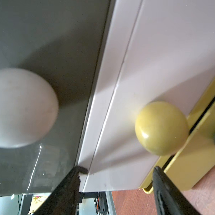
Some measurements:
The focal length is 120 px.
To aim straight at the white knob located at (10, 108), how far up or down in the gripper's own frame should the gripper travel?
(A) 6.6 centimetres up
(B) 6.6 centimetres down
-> (A) 6.6 centimetres up
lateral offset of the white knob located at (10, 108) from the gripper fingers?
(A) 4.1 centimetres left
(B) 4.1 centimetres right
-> (A) 4.1 centimetres left
